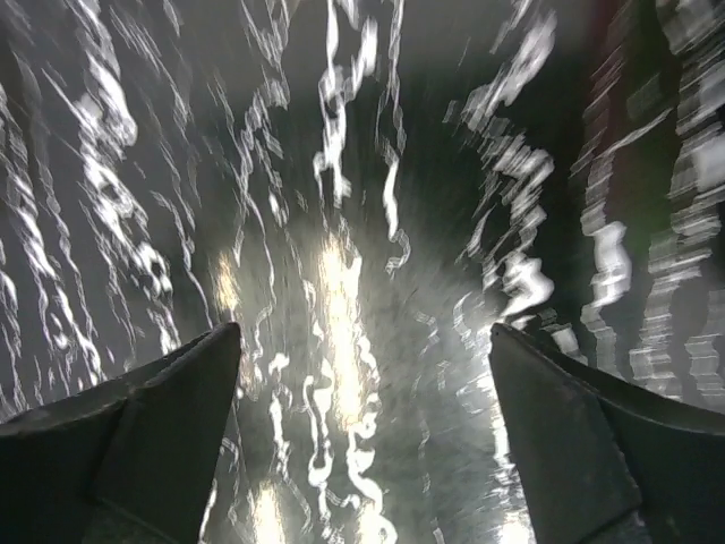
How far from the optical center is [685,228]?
27.1cm

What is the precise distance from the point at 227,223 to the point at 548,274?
24.9cm

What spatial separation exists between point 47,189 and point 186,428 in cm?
41.0

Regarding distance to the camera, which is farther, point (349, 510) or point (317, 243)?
point (349, 510)

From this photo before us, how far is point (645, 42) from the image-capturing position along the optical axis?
10.11 inches

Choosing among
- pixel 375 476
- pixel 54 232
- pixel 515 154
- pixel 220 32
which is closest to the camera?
pixel 515 154

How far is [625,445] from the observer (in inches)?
2.83

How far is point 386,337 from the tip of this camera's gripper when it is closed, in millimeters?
197

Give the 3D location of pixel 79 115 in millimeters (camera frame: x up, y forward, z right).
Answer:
(139, 378, -247)

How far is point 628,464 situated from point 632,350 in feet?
0.862

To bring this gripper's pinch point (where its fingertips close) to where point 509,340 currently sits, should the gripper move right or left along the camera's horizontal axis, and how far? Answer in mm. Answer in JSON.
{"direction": "right", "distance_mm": 45}

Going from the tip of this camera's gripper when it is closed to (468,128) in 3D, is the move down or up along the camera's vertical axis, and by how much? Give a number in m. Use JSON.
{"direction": "up", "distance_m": 0.118}

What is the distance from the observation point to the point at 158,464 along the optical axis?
0.093m

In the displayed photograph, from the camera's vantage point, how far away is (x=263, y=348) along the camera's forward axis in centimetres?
37.8

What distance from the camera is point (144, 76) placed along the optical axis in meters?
0.352

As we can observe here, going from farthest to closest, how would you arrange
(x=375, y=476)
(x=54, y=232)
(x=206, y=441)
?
(x=54, y=232), (x=375, y=476), (x=206, y=441)

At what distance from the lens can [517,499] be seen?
343 millimetres

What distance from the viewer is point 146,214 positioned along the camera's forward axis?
0.382 meters

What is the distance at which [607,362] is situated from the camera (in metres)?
0.301

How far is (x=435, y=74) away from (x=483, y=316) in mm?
169

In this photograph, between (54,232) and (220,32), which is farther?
(54,232)

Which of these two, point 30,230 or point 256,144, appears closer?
point 256,144

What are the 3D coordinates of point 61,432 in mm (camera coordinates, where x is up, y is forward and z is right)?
(-23, 65, -45)

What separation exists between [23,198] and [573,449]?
50.5 cm

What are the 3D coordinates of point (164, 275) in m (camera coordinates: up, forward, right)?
(0.001, 0.391, -0.179)

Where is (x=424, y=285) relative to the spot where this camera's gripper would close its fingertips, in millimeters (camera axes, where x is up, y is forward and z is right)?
(13, 177, 44)

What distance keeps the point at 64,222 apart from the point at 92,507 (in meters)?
0.423
